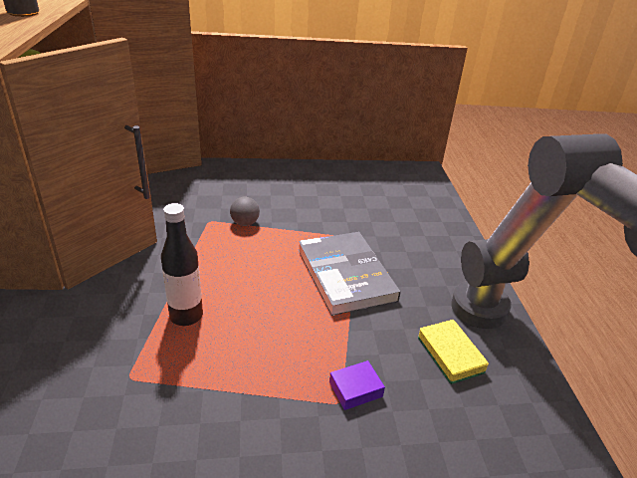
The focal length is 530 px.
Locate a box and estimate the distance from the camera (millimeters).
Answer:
(356, 384), 847 millimeters

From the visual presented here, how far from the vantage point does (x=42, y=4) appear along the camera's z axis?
3.440 feet

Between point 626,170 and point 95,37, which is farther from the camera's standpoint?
point 95,37

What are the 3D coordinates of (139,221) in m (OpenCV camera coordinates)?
(-0.361, -0.035, 1.097)

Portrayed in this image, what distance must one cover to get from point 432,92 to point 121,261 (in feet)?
2.956

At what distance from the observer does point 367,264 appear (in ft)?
3.605

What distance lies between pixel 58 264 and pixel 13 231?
0.094m

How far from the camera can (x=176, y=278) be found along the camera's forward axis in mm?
902

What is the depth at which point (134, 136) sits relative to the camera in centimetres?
96.7

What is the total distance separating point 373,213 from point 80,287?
66.8 centimetres

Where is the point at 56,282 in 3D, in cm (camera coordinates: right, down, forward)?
(-48.8, 8.1, 101.6)

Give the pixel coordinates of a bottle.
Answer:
(180, 270)

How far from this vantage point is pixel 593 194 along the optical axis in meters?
0.716

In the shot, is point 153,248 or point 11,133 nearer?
point 11,133

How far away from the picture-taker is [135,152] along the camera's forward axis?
102.0 centimetres

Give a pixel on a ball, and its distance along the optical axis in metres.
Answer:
(244,211), 1.187 metres

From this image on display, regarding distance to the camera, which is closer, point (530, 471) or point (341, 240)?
point (530, 471)

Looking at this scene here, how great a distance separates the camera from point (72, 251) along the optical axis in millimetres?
997

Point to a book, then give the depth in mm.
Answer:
(347, 273), 1071 mm

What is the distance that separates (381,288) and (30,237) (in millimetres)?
641

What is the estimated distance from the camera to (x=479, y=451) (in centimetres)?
78.9
